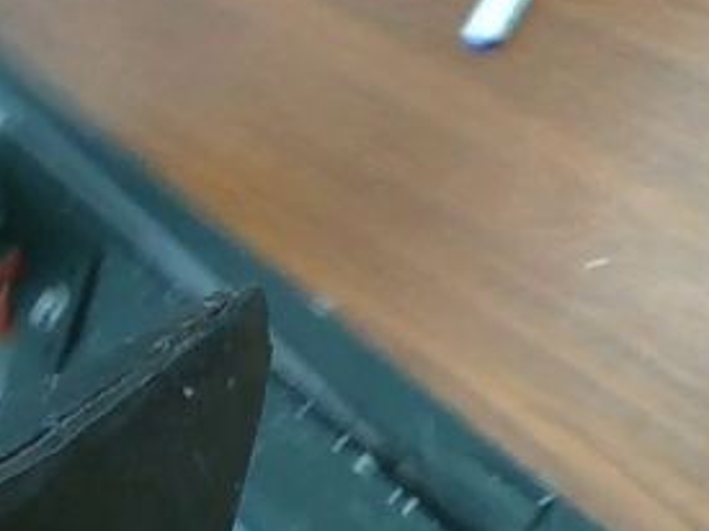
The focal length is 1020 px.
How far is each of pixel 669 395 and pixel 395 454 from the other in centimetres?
11.3

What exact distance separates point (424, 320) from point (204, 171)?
0.14m

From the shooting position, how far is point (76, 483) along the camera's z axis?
0.324 ft

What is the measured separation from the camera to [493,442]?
33.4 centimetres

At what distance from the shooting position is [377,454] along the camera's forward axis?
0.37 metres

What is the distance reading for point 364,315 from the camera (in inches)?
14.83

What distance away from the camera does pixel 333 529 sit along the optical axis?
383 millimetres

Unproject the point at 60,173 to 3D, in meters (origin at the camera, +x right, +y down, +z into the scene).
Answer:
(-0.141, -0.046, 0.530)

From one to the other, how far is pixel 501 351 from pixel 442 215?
0.05m

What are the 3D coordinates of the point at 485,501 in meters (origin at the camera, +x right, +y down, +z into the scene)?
(0.043, 0.077, 0.336)

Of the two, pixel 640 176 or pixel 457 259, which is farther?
pixel 457 259

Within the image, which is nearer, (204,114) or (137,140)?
(204,114)

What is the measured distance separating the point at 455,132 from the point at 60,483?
263 mm

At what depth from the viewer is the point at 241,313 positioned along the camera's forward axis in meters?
0.14

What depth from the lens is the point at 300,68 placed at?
1.323 feet

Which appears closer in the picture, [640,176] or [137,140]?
[640,176]

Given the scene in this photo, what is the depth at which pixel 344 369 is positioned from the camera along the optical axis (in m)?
0.39

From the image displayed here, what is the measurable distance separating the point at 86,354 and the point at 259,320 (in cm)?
37.0

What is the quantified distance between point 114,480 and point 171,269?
362mm

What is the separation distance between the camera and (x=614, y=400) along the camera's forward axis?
0.30 metres

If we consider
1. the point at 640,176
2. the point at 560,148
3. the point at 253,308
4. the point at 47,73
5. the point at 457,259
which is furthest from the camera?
the point at 47,73

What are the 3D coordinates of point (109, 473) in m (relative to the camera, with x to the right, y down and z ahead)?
(-0.023, 0.020, 0.105)

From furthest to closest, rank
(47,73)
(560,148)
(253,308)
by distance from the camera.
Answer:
(47,73), (560,148), (253,308)
